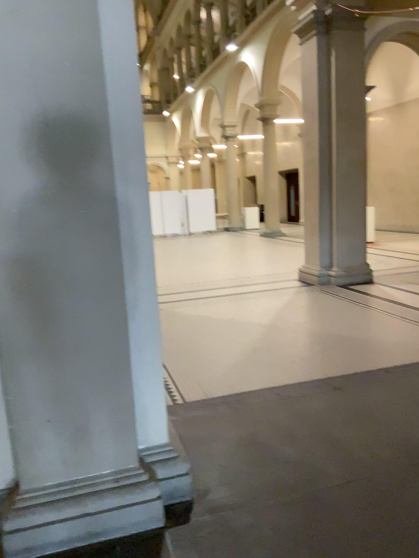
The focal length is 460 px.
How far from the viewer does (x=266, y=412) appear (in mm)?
3318

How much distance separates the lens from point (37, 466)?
6.98 ft

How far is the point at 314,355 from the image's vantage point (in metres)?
4.38

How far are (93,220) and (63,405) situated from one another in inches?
33.8

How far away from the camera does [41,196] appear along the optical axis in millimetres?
1968

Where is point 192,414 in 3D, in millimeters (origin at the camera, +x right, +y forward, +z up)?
(-119, 3352, -1021)

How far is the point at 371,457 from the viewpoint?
8.79 ft

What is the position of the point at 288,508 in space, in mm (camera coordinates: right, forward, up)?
(394, 2303, -1166)

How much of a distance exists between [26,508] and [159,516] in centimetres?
61

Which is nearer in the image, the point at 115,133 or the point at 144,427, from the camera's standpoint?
the point at 115,133

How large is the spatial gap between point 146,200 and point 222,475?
5.16 ft

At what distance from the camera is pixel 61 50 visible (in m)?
1.91

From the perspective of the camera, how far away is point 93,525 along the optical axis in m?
2.14

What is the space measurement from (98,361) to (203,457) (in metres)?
1.06

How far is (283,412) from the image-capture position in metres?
3.31

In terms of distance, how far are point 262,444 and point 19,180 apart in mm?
2068

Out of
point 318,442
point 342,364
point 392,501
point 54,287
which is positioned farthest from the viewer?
point 342,364

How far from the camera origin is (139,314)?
91.3 inches

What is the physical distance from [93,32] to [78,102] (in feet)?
0.98

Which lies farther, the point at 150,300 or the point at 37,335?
the point at 150,300

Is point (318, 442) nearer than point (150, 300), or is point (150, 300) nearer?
point (150, 300)

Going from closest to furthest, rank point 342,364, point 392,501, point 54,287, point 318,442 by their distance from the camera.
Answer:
point 54,287 → point 392,501 → point 318,442 → point 342,364

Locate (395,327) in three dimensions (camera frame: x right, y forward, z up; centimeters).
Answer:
(199, 495, -58)
